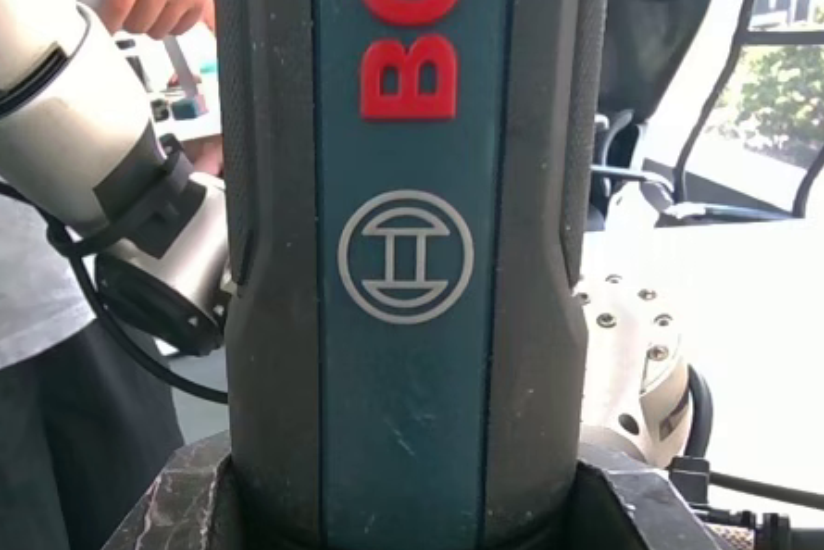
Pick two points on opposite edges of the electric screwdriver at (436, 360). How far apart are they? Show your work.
Actual size: about 3.5 cm
Opposite edges: (228, 360), (584, 360)
Size in the image = 584 - 228 = 356 px
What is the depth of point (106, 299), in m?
0.286
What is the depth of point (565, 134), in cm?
6.4
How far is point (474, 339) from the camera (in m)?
0.065
